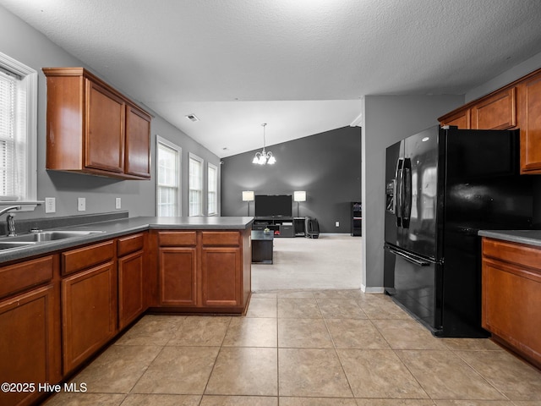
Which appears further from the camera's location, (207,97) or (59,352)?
(207,97)

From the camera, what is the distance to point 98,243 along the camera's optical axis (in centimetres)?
179

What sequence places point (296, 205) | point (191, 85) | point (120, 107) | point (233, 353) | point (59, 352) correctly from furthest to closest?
point (296, 205) → point (191, 85) → point (120, 107) → point (233, 353) → point (59, 352)

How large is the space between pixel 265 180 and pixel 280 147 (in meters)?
1.14

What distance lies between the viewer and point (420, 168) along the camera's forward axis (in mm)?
2326

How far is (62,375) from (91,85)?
1.92 m

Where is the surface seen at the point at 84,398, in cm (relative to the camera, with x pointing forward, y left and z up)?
(146, 101, -106)

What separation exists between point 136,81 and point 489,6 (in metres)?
2.98

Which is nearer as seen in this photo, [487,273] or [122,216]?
[487,273]

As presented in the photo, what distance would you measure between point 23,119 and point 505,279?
353 cm

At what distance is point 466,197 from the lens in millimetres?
2135

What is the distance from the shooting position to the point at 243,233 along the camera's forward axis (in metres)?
2.53

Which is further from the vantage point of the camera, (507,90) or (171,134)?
(171,134)

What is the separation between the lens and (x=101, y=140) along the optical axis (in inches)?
84.4

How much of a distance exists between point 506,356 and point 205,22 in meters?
3.13

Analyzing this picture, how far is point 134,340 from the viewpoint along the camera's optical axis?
2057mm

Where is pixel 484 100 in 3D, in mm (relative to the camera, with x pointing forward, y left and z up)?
(2324, -1853, 888)

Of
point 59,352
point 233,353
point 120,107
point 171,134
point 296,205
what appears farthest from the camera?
point 296,205

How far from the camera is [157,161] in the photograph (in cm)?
398

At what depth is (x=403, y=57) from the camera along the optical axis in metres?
2.32

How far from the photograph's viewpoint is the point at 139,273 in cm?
228

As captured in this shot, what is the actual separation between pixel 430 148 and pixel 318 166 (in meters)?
6.33

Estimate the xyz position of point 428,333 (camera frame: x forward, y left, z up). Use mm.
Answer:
(2188, -1290, -1063)
